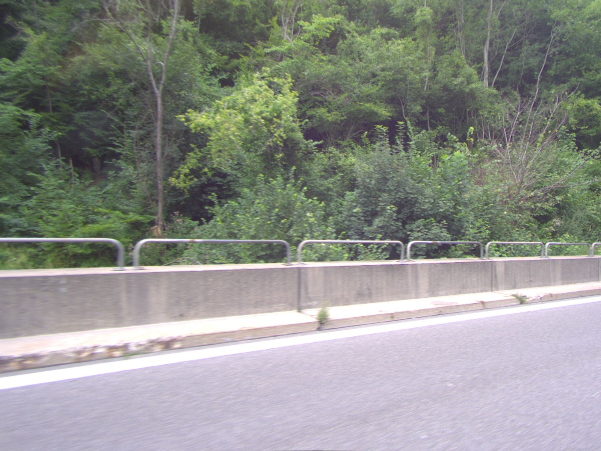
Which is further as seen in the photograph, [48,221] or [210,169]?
[210,169]

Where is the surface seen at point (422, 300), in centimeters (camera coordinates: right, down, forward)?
(228, 134, 679)

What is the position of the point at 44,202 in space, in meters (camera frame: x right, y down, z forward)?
(-10.03, -0.86, 15.07)

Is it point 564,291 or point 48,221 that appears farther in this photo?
point 48,221

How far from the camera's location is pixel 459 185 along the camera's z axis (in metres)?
13.8

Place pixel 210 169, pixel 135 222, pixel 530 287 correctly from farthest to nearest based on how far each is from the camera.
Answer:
pixel 210 169, pixel 135 222, pixel 530 287

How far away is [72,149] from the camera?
24982 millimetres

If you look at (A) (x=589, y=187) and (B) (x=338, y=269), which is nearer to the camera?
(B) (x=338, y=269)

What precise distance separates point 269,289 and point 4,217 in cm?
1301

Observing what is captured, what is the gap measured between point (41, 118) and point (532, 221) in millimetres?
24472

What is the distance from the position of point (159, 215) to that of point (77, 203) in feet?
18.8

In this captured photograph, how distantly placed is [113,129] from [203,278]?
18139 mm

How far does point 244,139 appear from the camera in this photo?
572 inches

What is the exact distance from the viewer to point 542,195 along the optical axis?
17.0m

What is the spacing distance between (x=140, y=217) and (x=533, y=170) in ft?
56.7

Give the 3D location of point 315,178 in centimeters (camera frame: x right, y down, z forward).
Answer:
(63, -180, 1482)

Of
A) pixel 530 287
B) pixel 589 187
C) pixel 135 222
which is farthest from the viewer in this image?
pixel 589 187

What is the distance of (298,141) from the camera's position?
43.7ft

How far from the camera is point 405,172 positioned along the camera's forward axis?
13.6 m

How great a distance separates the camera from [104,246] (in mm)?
15196

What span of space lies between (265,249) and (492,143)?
11212 mm

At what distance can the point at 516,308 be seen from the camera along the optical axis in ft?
22.8

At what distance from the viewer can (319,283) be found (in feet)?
20.5
